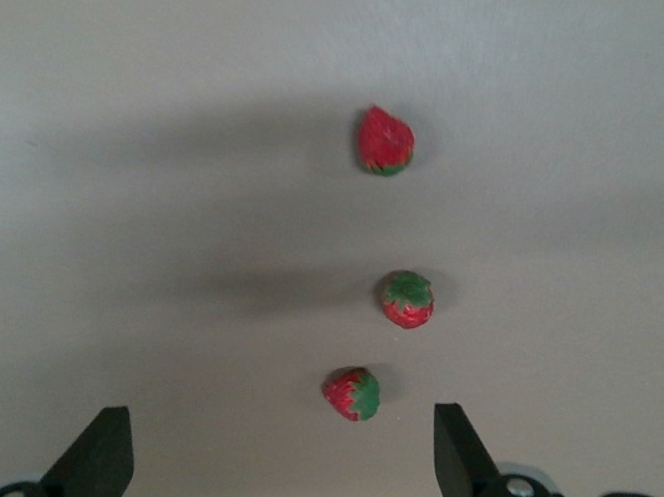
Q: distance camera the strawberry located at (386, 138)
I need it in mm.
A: ~283 millimeters
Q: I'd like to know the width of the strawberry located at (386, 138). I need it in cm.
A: ~3.3 centimeters
